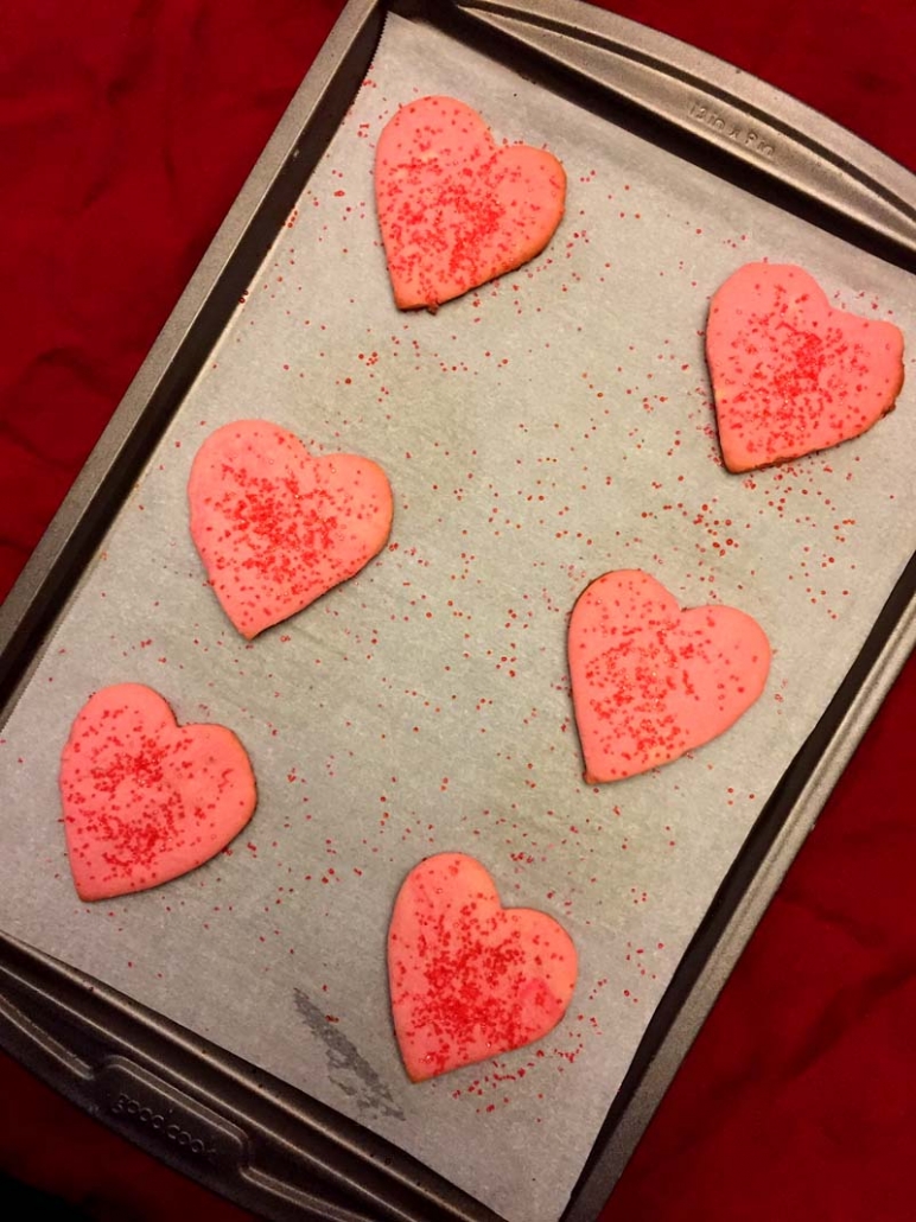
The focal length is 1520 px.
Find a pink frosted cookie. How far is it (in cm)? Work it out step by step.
Location: (471, 968)
Opposite edges: (447, 853), (489, 1056)
Span in the image = √((489 − 447)² + (1056 − 853)²) = 207 px
Actual span ≈ 7.4 cm
Depth = focal length × actual span / span in the image = 1520 × 7.4 / 207 = 54.3 cm
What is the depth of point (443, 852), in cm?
54.9
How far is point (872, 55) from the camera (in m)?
0.619
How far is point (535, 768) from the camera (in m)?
0.552
